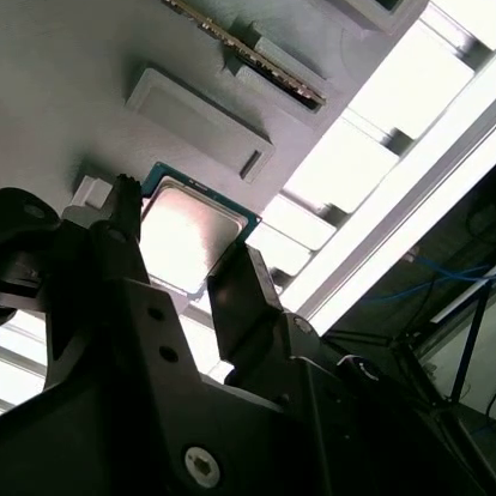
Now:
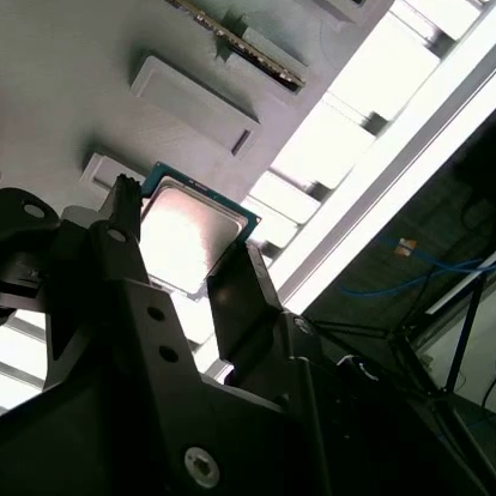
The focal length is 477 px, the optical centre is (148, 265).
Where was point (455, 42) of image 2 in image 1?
[492, 52]
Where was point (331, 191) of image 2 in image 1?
[348, 215]
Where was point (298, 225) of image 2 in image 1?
[312, 252]
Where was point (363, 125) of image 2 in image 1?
[384, 143]
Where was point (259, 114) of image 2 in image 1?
[271, 133]
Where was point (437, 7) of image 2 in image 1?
[473, 13]
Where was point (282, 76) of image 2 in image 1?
[299, 92]
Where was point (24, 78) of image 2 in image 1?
[7, 91]
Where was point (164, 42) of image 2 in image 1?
[165, 52]
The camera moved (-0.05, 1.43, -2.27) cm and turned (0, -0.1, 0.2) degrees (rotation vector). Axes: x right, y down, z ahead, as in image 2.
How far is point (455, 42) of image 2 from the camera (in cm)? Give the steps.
Match in image 1: (492, 52)
Lens distortion: too large to triangulate
Estimated depth ≈ 20.2 cm
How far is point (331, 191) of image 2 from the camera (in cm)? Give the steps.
Match in image 1: (348, 215)
Lens distortion: small
Without the rotation = (348, 215) rotated by (0, 0.1, -0.2) degrees = (349, 214)
Parallax in y = 214 - 191 = 23 px
Pixels from centre = 214 - 265 = -51 px
Depth = (focal length × move down - pixels from centre × move ahead) / parallax = (477 × 1.43 - (-51) × (-2.27)) / 23 = (682.11 - 115.77) / 23 = 566.34 / 23 = 24.6 cm
